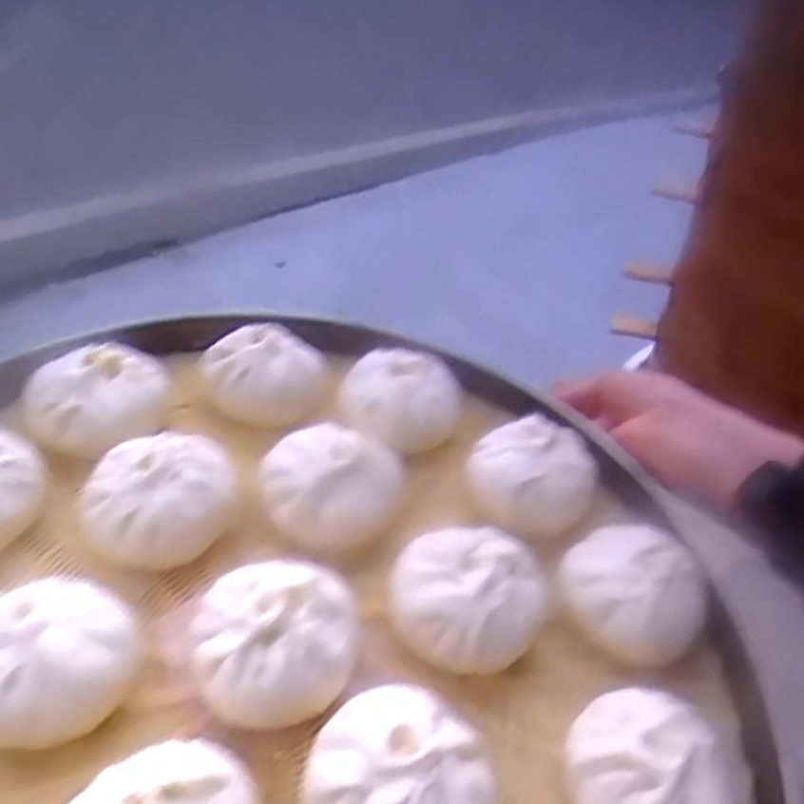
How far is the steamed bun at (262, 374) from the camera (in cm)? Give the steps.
Endpoints: (198, 368), (326, 368)
True span ≈ 8.2 cm
Span in the image = 326 - 198 = 128 px
Focal length ≈ 720 px
Distance = focal length · true span / span in the image = 720 · 8.2 / 128 = 46.1 cm
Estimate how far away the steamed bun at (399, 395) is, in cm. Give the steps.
Endpoints: (337, 401), (461, 401)
True span ≈ 8.2 cm
Span in the image = 461 - 337 = 124 px
Distance = focal length · true span / span in the image = 720 · 8.2 / 124 = 47.6 cm
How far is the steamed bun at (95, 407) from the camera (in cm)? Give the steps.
Endpoints: (21, 400), (167, 400)
True span ≈ 8.7 cm
Span in the image = 167 - 21 = 146 px
Distance = focal length · true span / span in the image = 720 · 8.7 / 146 = 42.9 cm
